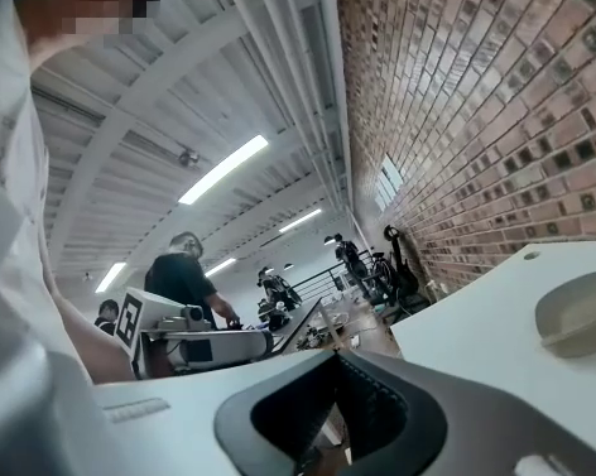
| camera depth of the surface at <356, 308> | 3.4 m. |
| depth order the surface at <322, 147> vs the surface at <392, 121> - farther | The surface at <322, 147>. |
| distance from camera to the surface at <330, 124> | 2.3 m. |
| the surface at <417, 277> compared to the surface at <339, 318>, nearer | The surface at <417, 277>. |
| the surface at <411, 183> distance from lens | 1.2 m. |
